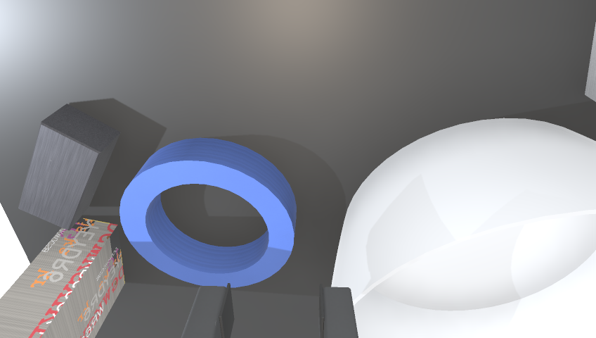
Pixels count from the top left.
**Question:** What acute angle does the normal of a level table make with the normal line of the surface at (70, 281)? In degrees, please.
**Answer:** Around 90 deg

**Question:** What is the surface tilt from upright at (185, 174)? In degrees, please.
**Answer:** Around 90 deg

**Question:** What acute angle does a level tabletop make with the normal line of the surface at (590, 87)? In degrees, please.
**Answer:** Around 0 deg

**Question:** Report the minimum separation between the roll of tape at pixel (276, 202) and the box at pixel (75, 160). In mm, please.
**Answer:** Around 19 mm

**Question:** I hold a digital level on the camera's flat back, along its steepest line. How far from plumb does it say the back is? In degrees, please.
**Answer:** Around 55 deg

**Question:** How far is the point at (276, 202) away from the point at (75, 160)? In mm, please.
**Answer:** Around 111 mm

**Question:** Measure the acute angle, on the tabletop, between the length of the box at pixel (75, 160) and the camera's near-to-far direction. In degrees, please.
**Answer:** Around 29 deg

